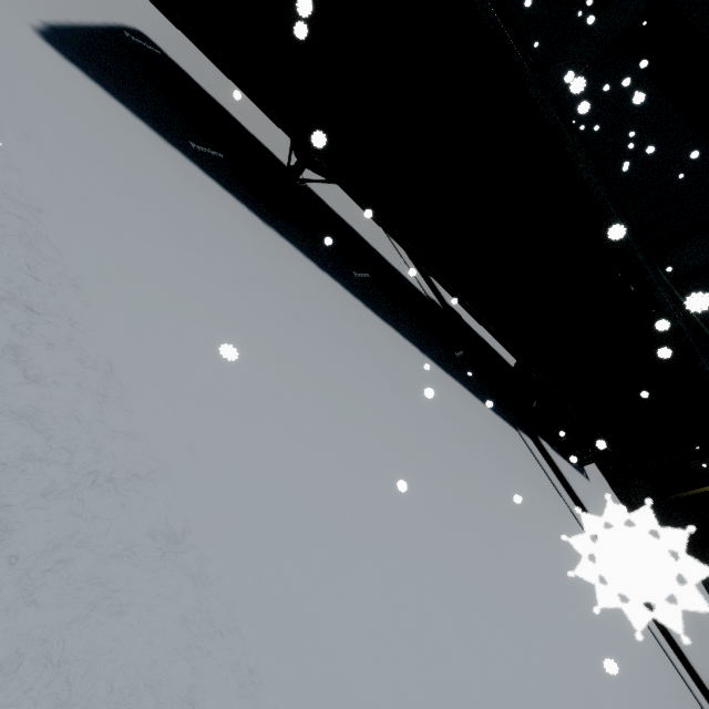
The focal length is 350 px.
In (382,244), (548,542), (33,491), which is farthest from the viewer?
(382,244)

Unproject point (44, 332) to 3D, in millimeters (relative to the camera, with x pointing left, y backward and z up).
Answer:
(2410, -2760, 168)

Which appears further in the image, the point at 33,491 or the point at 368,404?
the point at 368,404

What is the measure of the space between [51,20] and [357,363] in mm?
6516

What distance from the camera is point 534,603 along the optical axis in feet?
18.9

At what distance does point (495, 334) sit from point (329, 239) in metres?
3.92

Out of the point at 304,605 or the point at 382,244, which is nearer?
the point at 304,605

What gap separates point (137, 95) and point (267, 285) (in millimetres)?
3618

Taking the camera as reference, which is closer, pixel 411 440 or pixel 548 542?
pixel 411 440

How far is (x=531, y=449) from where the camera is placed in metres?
9.36

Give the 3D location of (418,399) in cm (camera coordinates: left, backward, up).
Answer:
(-119, -661, -84)

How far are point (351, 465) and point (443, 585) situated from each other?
6.33 feet

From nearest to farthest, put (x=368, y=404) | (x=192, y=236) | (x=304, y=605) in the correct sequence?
(x=304, y=605) → (x=192, y=236) → (x=368, y=404)

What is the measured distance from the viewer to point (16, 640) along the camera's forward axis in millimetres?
1892

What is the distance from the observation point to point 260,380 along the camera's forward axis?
4.18m

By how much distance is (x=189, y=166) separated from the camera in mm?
5430

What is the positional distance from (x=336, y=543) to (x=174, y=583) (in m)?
1.67

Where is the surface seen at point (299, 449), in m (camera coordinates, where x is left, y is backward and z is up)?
(0.63, -4.04, -1.08)

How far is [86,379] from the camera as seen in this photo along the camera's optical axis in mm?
2828

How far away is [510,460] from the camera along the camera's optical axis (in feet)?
26.7

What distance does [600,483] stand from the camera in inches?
537

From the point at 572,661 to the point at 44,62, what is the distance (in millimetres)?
11333

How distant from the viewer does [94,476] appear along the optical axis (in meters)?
2.51
